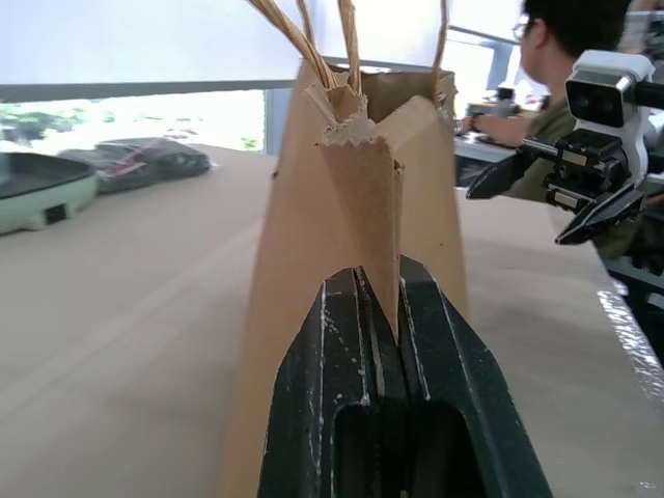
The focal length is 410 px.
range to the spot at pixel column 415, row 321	0.064 meters
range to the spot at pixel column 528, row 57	0.908 meters
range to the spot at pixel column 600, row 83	0.275 meters
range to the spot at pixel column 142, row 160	0.577 meters
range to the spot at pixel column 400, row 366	0.061 meters
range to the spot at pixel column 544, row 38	0.867 meters
